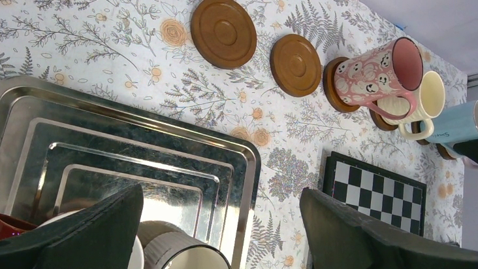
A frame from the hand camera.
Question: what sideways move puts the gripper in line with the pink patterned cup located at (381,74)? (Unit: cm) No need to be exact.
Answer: 25 right

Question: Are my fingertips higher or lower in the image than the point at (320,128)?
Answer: lower

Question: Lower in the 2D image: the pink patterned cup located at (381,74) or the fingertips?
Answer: the fingertips

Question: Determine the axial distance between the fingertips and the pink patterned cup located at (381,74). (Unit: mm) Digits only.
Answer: 310

